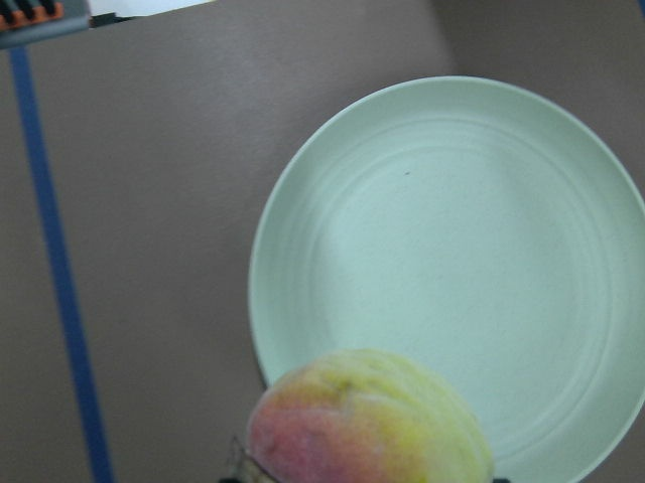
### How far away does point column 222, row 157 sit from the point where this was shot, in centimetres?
Point column 222, row 157 sits about 27.2 cm away.

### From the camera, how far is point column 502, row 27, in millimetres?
307 mm, roughly.

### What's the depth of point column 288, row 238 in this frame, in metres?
0.250 m or so.

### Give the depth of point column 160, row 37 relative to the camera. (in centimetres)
28.1 cm or so.

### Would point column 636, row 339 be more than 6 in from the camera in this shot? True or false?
True

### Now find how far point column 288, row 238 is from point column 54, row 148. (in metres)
roughly 0.144 m

